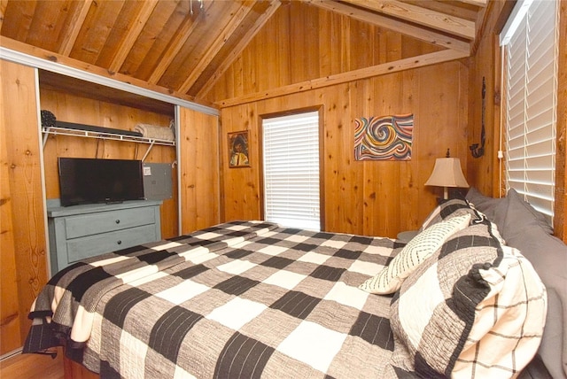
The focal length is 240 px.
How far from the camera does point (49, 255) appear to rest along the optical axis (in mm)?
1963

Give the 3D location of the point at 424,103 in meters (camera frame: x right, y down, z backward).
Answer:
(1.42, -0.87, -2.45)

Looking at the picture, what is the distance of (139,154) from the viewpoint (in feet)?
10.3

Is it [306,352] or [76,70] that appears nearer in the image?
[306,352]

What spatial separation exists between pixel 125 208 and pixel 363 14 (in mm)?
3233

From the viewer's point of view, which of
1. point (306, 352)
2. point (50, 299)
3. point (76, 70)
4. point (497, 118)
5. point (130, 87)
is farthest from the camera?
point (130, 87)

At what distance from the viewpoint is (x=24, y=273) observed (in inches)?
72.7

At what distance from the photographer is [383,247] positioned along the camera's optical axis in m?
1.61

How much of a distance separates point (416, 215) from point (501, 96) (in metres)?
1.29

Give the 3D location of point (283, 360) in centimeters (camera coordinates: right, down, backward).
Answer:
(0, 46, -66)

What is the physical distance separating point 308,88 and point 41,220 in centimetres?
286

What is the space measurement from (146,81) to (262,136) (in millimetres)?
1525

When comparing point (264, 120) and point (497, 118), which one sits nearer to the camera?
point (497, 118)

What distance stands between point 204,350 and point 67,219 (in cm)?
209

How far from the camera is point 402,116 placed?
8.29ft

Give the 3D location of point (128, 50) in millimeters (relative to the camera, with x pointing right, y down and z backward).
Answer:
(-1592, -1437, -2514)

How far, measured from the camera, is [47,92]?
7.98ft

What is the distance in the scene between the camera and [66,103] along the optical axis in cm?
256

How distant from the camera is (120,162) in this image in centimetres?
277

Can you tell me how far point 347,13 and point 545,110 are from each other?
236cm

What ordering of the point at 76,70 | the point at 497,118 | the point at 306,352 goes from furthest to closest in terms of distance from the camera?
the point at 76,70, the point at 497,118, the point at 306,352

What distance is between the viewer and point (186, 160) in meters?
3.15

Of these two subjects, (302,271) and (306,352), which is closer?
(306,352)
